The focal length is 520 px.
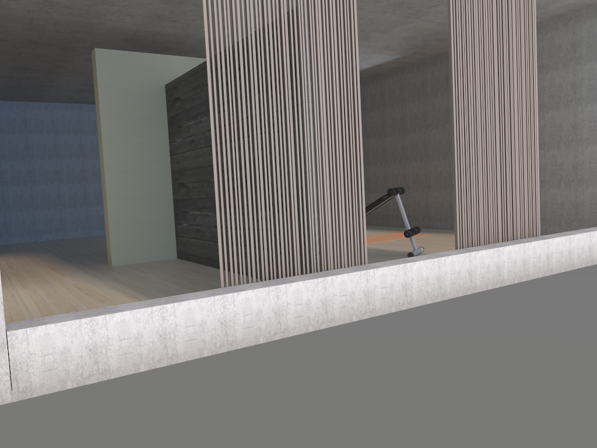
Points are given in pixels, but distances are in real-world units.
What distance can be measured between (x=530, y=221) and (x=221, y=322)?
10.2 feet

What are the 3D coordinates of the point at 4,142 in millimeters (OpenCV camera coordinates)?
(-5691, -1574, 10004)

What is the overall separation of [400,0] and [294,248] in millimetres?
3675

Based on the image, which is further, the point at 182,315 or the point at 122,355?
the point at 182,315

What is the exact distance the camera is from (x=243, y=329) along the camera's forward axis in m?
2.84

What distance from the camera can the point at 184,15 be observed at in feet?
18.7

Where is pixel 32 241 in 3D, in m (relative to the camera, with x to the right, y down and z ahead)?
(-5.31, 0.36, 10.33)

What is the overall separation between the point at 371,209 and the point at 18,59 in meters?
5.28

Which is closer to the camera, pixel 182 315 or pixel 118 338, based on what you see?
pixel 118 338

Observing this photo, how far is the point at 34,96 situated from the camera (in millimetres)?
9713

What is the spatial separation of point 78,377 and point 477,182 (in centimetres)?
325

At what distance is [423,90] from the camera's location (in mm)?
8476

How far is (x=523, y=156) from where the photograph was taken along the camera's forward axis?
14.8 feet

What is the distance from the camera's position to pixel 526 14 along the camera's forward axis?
4.47 meters

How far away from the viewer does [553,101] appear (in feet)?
21.8

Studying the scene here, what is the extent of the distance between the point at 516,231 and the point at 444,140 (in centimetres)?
400

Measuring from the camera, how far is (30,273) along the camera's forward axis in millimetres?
5858

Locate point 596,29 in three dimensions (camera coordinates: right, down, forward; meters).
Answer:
(3.54, -2.31, 6.14)

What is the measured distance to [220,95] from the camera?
9.66 feet

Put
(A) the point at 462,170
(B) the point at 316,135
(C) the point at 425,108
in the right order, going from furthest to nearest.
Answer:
(C) the point at 425,108, (A) the point at 462,170, (B) the point at 316,135

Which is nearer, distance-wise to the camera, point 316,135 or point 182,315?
point 182,315

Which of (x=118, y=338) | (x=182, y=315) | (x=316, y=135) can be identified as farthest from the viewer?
(x=316, y=135)

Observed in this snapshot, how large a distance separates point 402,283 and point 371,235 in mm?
4623
